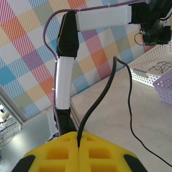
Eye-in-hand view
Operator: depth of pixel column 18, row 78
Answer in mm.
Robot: I'd say 751 millimetres.
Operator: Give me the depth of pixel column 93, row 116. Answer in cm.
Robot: The camera is 63.3 centimetres from pixel column 93, row 116.
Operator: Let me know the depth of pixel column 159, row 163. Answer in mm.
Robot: The camera is 377 millimetres from pixel column 159, row 163.
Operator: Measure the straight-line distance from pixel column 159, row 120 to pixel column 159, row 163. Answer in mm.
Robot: I get 147 millimetres.
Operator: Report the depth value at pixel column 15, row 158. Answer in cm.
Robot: Pixel column 15, row 158 sits about 60.1 centimetres away.
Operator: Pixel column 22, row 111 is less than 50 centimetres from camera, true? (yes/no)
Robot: no
